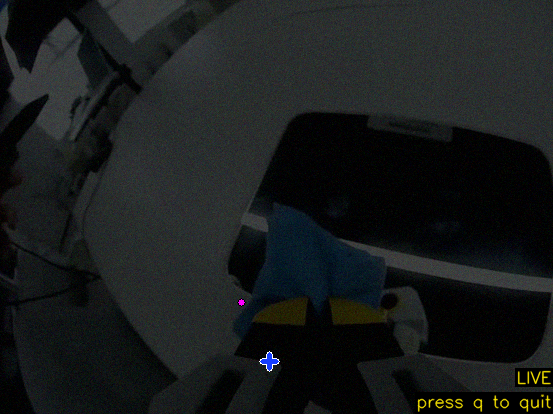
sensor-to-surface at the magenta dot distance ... 15.5 centimetres
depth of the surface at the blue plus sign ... 6.4 centimetres
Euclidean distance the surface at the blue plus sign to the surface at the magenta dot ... 9.6 centimetres
